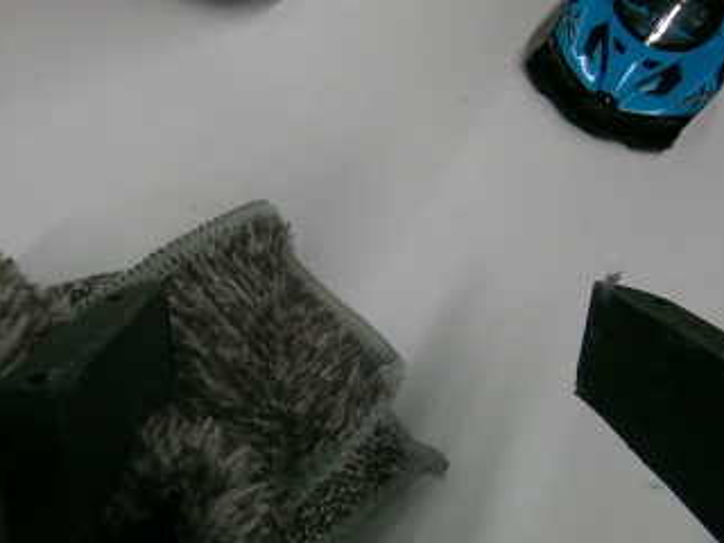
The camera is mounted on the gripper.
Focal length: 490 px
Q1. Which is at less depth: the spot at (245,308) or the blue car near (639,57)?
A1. the spot at (245,308)

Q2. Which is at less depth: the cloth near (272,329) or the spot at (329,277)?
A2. the cloth near (272,329)

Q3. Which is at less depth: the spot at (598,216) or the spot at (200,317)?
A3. the spot at (200,317)

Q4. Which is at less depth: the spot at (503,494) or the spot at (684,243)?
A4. the spot at (503,494)

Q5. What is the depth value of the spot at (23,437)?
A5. 5.6 centimeters

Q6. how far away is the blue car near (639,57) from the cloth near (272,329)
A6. 17.7 centimeters

